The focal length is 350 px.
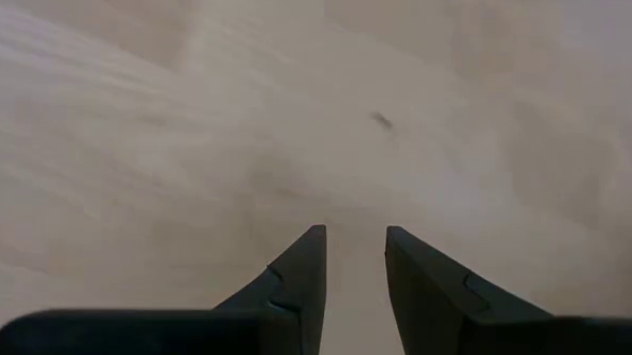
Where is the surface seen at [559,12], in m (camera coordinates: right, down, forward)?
(0.141, -0.096, 0.195)

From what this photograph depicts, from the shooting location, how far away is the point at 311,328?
0.223 feet

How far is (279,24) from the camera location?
162 mm

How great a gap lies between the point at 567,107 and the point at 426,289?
0.607 ft

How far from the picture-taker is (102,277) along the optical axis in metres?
0.151

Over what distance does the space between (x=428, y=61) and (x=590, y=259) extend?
150 mm

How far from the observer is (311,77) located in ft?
0.554

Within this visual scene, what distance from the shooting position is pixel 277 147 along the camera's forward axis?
0.545ft

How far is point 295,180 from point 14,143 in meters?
0.115

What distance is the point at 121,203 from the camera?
15.1cm

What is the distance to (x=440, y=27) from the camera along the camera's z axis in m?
0.181

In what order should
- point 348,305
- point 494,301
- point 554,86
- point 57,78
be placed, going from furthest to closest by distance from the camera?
point 554,86 → point 348,305 → point 57,78 → point 494,301

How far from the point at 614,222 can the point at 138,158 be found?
0.262 metres

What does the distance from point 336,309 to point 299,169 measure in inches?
2.81

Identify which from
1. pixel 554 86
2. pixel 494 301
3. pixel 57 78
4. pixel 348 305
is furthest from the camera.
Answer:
pixel 554 86

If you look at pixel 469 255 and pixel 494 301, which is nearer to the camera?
pixel 494 301

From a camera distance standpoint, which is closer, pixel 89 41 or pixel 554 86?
pixel 89 41

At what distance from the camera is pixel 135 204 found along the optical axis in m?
0.153

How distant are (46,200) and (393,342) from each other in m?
0.171

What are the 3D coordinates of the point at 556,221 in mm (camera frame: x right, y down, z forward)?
(138, 25, 193)

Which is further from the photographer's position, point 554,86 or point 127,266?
point 554,86

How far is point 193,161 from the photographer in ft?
0.519

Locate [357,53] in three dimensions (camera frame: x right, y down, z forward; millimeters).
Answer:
(21, -62, 173)
